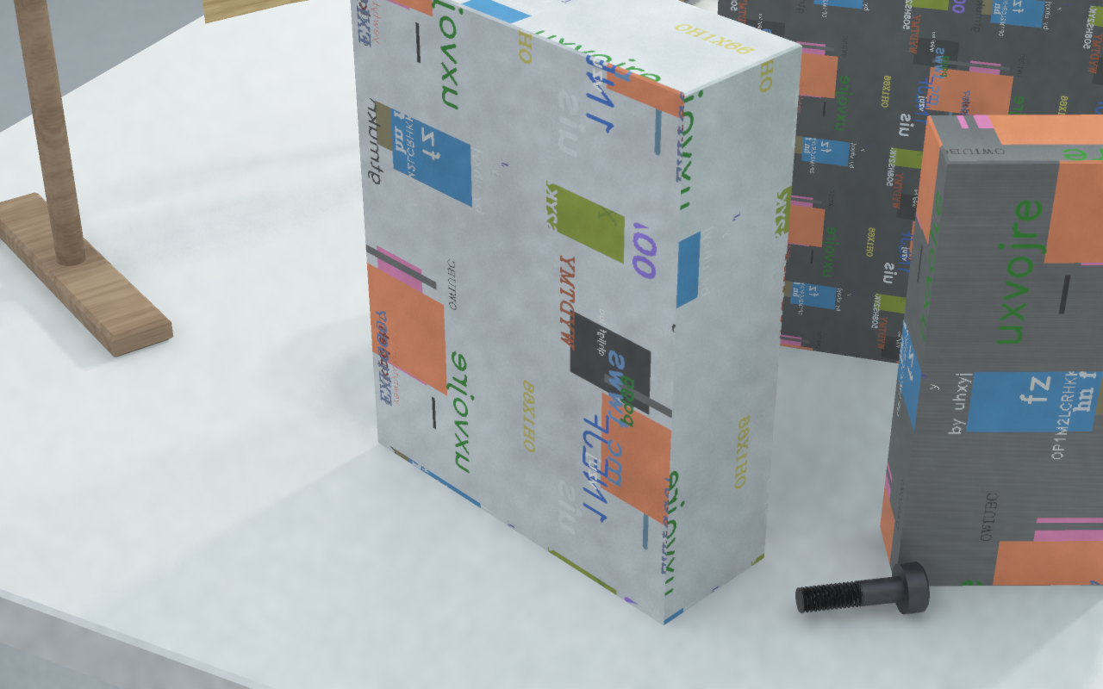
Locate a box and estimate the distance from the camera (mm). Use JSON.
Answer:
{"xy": [582, 272], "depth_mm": 645}

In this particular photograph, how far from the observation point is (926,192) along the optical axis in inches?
25.43

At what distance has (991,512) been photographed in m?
0.689

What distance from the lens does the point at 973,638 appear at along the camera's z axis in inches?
26.90

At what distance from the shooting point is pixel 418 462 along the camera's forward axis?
77.2 centimetres

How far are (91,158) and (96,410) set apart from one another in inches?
10.10

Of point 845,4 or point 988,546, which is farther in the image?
point 845,4

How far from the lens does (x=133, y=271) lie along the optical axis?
917 millimetres

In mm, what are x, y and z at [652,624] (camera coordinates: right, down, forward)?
(38, 105, 690)

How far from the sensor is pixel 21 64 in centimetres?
317.4

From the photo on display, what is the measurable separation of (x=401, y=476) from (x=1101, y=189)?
309 mm

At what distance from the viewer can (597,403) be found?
2.188 ft

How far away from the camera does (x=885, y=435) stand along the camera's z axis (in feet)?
2.609

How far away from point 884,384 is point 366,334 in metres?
0.240

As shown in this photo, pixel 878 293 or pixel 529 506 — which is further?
pixel 878 293

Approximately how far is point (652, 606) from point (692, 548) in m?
0.028

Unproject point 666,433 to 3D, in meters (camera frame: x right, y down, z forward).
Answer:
(0.040, 0.031, 0.645)

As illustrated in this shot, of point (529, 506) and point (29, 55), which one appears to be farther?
point (29, 55)
